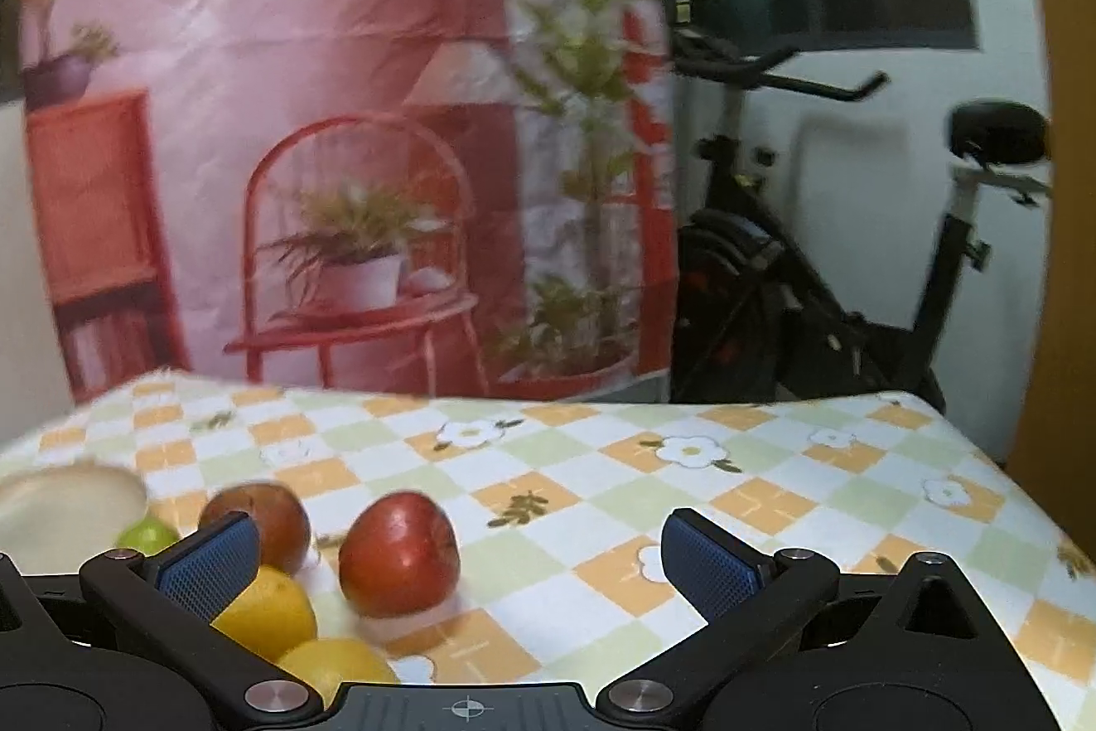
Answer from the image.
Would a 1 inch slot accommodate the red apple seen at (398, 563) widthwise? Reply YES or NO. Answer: NO
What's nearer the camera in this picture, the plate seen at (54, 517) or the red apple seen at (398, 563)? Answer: the red apple
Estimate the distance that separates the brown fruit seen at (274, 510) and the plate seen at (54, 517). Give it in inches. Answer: 8.8 inches
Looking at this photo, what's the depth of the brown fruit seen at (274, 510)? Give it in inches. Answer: 12.4 inches
